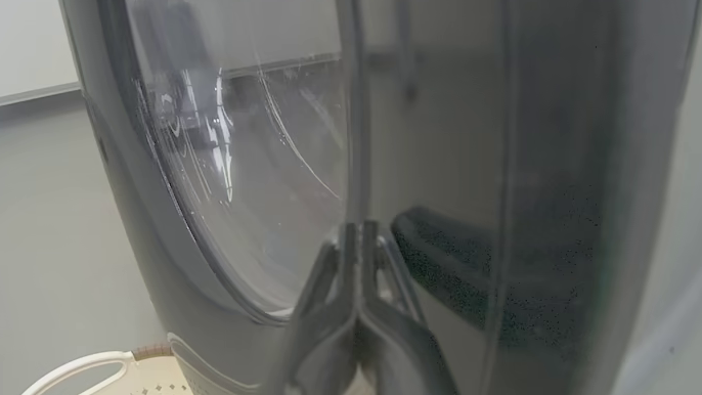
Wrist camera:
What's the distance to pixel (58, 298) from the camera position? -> 75.2 cm or so.
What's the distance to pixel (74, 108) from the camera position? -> 126.4 cm or so.
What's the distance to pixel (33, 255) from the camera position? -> 82.5 cm or so.
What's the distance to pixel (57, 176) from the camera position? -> 101.6 cm or so.
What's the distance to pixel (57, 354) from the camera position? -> 67.3 cm or so.
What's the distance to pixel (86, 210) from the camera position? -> 93.1 cm or so.
